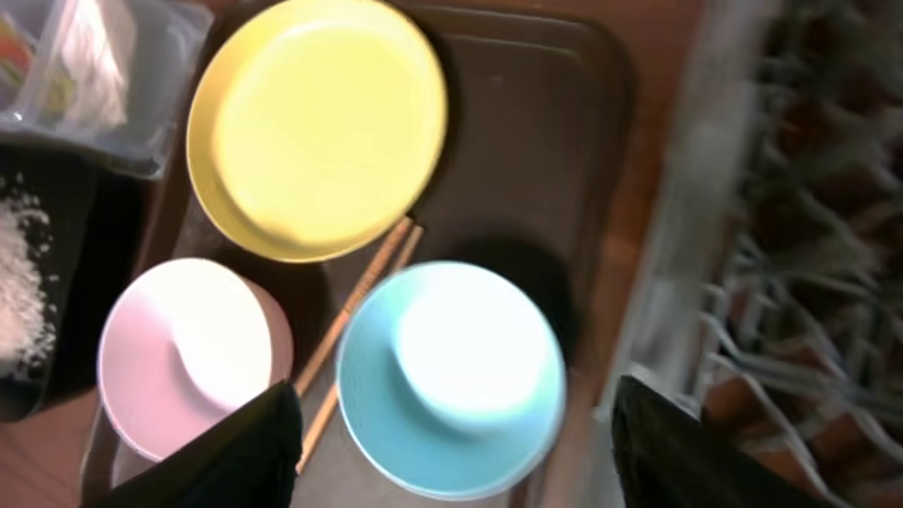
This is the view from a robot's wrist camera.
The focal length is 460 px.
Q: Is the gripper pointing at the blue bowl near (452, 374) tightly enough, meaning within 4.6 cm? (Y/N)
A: N
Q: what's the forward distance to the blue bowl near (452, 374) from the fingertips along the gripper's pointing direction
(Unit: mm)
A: 150
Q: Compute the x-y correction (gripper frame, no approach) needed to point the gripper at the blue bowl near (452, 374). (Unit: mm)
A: right: 2, then down: 112
